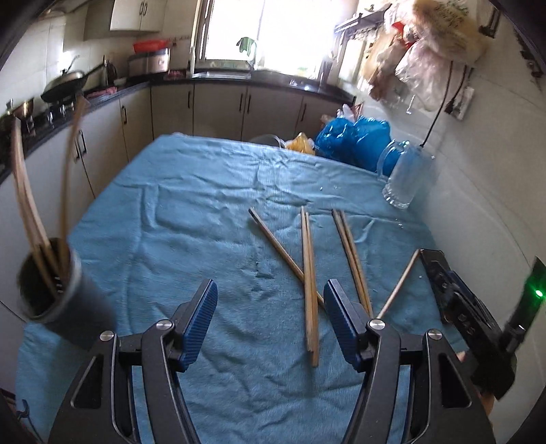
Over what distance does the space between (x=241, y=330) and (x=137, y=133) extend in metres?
1.493

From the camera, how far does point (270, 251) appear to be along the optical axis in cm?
28.2

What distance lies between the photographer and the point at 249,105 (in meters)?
1.219

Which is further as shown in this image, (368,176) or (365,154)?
(365,154)

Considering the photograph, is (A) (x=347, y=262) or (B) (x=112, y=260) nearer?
(B) (x=112, y=260)

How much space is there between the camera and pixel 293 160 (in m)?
0.481

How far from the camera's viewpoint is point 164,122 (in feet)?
4.228

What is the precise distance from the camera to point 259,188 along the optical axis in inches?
14.83

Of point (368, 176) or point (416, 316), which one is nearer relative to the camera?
point (416, 316)

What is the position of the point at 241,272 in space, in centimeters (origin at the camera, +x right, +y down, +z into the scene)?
(-3.6, 5.4, 25.1)

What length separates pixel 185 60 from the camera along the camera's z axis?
51.34 inches

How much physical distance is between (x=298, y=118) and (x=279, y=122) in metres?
0.132

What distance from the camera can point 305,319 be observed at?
22.0cm

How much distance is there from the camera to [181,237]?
269 mm

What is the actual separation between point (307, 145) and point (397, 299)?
0.698 metres

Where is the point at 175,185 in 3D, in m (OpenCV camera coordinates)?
(-0.171, -0.077, 0.343)

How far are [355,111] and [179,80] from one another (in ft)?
3.906

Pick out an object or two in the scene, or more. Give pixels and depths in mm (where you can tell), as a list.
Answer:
- holder (51, 290)
- bench (163, 191): 328 mm
